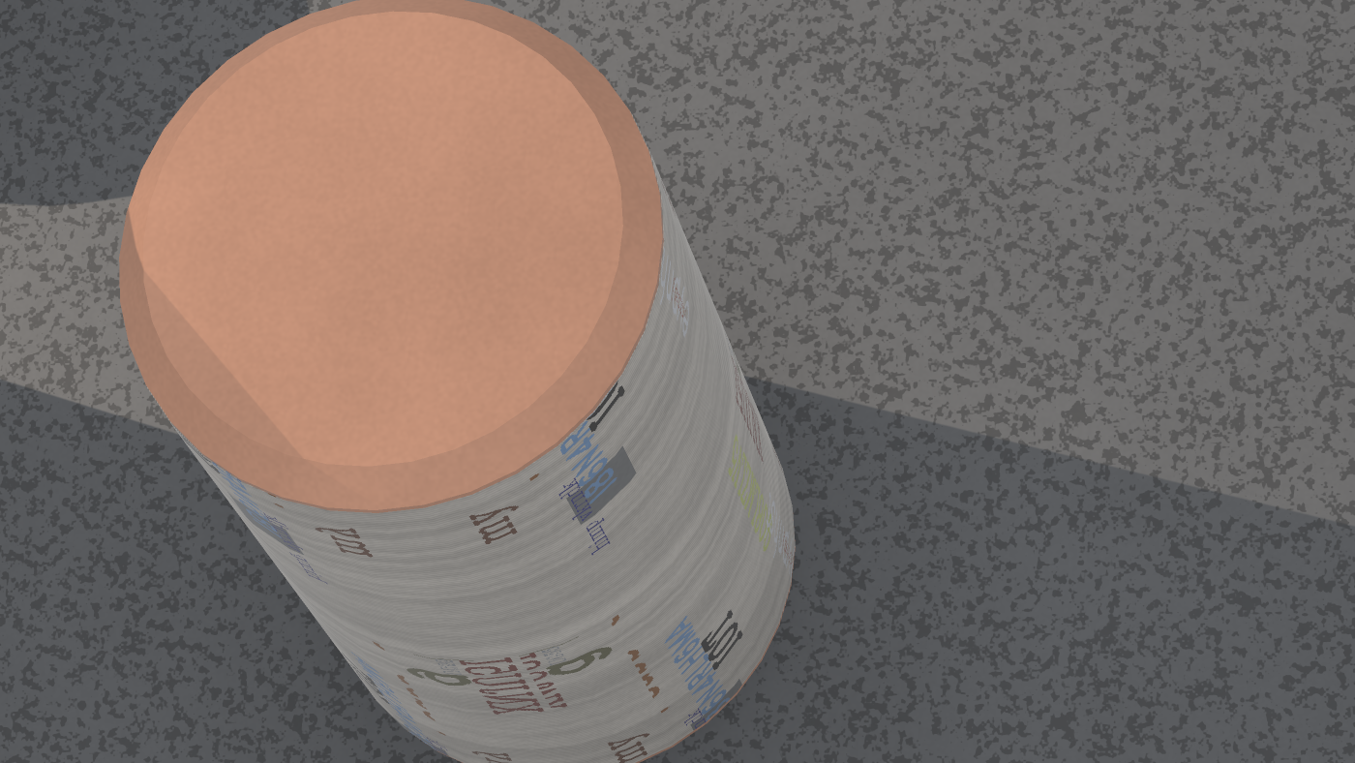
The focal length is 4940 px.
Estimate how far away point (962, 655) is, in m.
0.68
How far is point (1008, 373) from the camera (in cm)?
69.5
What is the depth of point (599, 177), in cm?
58.1
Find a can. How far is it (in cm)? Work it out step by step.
Pixel: (463, 380)
Edge pixels: (223, 493), (707, 290)
Size in pixels = √((707 − 223)² + (493 − 290)²) = 525 px
Actual size ≈ 6.6 cm
Depth = focal length × actual size ÷ size in pixels = 4940 × 6.6 ÷ 525 = 62.1 cm
